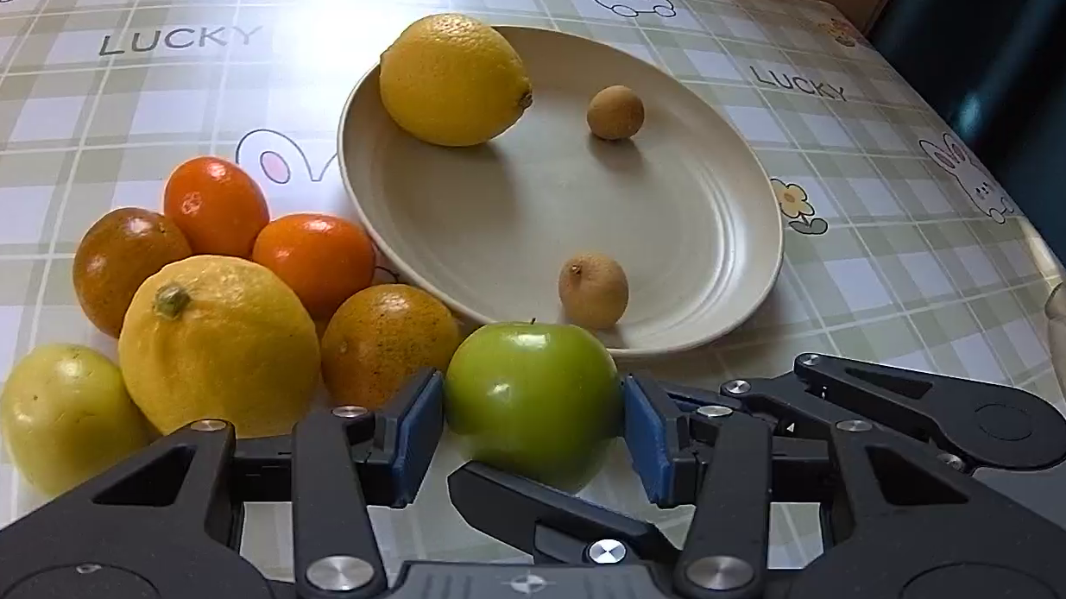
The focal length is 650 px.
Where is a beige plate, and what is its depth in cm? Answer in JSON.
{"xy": [482, 226], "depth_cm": 25.6}
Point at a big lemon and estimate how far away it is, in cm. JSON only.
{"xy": [218, 339], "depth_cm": 13.3}
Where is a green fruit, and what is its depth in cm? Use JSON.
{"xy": [69, 417], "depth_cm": 12.7}
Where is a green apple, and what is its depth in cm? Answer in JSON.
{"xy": [534, 401], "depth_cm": 13.1}
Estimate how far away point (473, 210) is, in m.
0.261
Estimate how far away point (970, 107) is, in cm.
53.3
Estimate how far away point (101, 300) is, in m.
0.159
